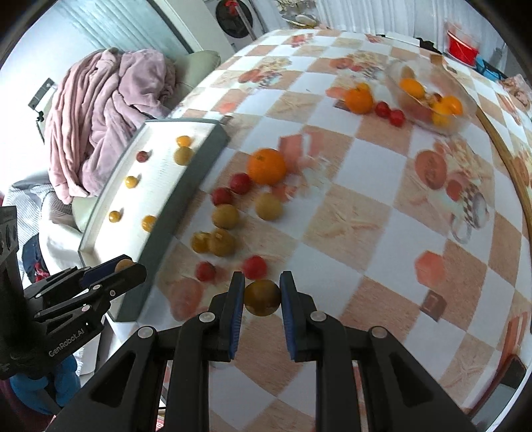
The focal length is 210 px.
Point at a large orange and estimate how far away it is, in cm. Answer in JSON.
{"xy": [266, 167], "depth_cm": 18.8}
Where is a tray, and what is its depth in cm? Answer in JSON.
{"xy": [150, 198], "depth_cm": 27.1}
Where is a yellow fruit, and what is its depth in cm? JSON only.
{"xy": [407, 83], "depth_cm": 15.7}
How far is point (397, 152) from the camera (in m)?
0.17
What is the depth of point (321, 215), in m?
0.18
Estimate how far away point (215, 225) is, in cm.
20.0
